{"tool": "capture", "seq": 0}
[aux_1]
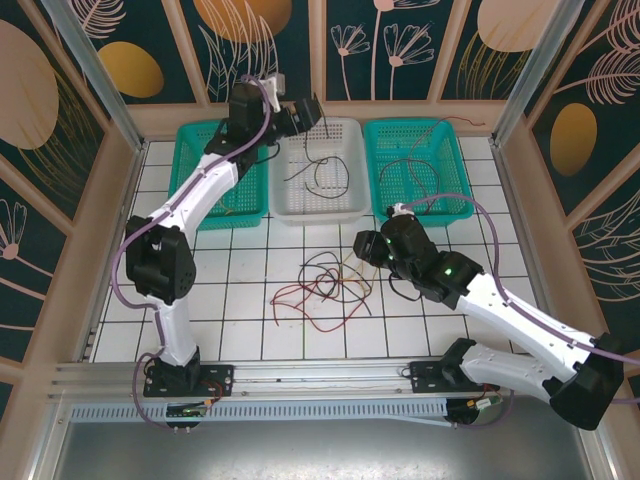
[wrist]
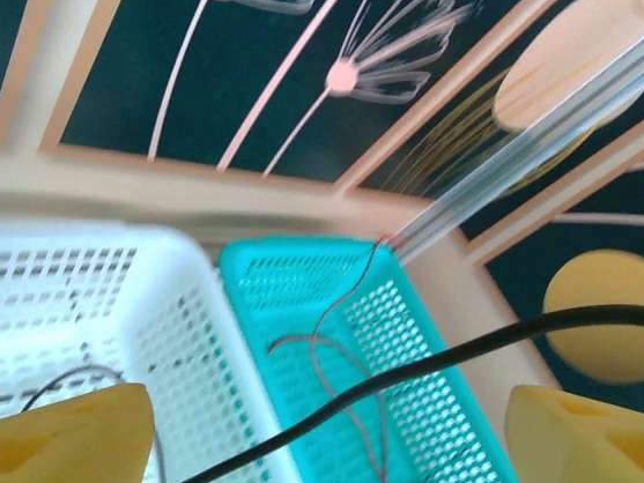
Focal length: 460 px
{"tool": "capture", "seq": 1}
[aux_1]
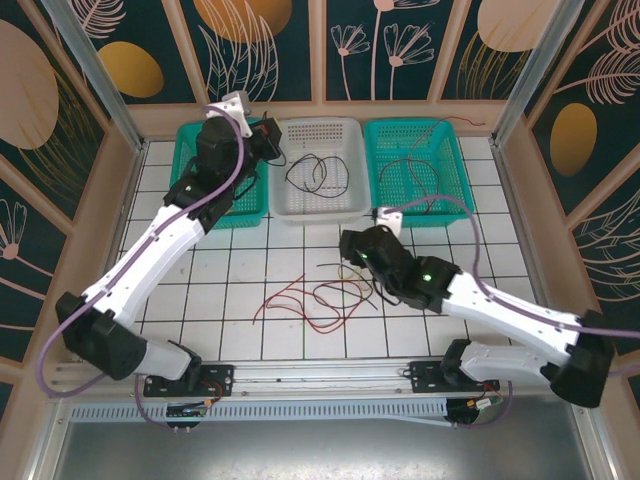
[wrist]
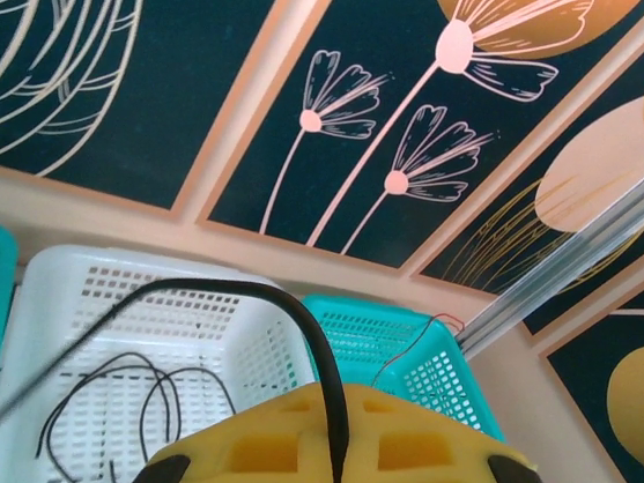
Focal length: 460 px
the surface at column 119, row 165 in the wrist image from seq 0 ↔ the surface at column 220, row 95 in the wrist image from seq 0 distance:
4.1 inches
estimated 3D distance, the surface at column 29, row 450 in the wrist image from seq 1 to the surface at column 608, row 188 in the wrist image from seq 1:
30.5 inches
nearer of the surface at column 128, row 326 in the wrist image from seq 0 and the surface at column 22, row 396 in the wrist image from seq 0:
the surface at column 22, row 396 in the wrist image from seq 0
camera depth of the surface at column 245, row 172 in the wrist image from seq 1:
19.7 inches
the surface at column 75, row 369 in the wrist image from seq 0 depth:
14.0 inches
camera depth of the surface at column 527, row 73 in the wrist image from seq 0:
20.5 inches
